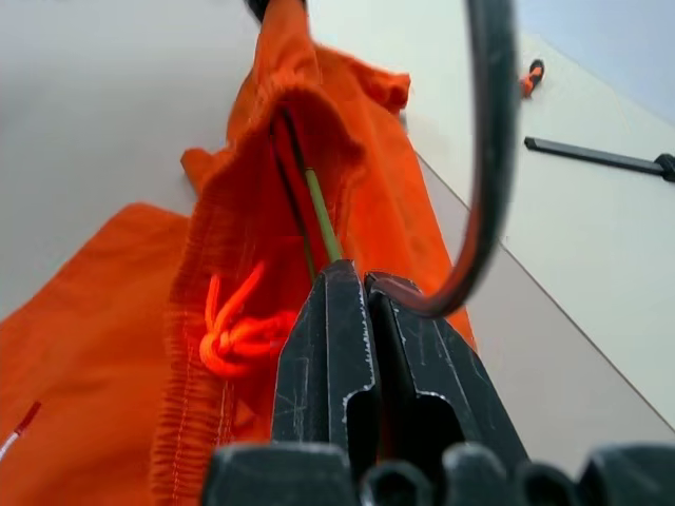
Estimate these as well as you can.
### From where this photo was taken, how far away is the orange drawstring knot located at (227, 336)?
14.1 centimeters

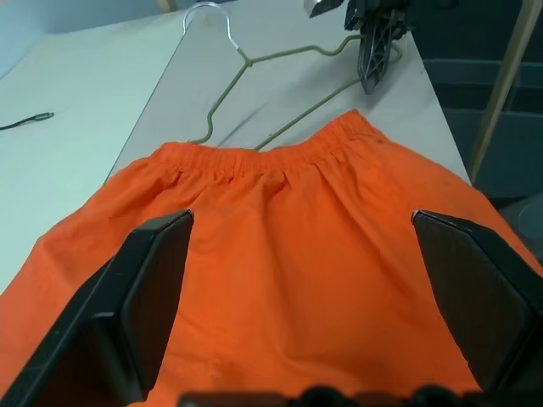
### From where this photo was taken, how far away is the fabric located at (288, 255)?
24.5 centimeters

